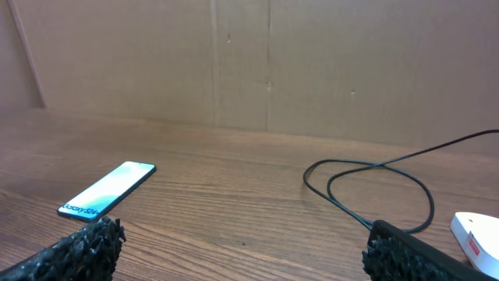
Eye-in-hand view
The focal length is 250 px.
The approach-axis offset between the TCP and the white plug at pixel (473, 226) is 16.8 cm.
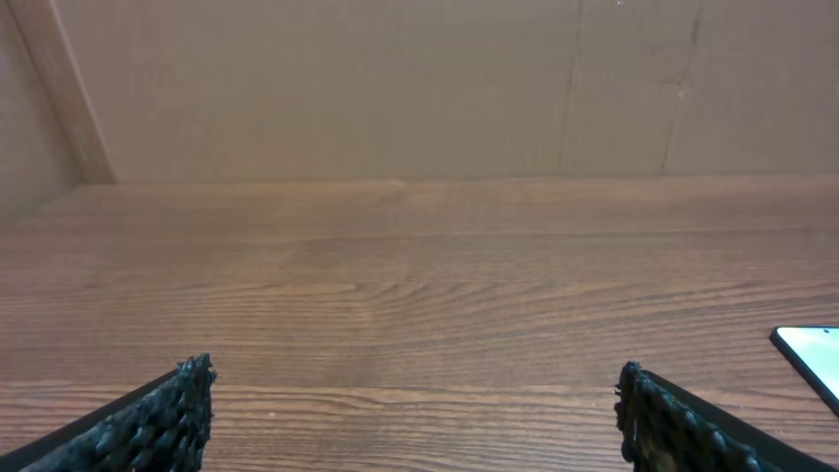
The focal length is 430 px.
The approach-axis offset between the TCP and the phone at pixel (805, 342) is 17.3 cm.
